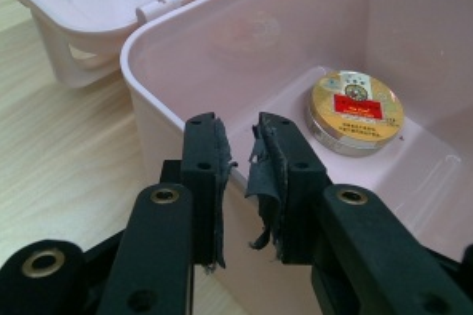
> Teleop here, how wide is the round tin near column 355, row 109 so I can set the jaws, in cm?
Around 6.8 cm
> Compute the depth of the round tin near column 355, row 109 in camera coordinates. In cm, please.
Around 26.1 cm
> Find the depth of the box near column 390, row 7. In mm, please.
Around 255 mm
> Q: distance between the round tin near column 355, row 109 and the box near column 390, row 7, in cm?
Around 8.0 cm
